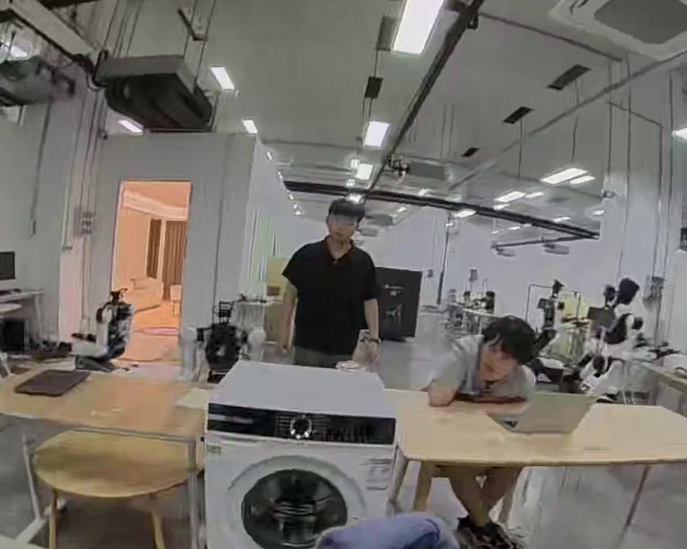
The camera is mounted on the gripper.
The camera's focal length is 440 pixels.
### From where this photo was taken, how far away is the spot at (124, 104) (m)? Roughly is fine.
About 4.9 meters.

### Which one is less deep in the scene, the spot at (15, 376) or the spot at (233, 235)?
The spot at (15, 376).

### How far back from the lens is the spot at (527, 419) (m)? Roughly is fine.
About 1.4 meters.

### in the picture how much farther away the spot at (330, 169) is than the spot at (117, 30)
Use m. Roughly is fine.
About 4.3 meters.

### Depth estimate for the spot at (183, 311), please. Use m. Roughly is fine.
About 6.0 meters.

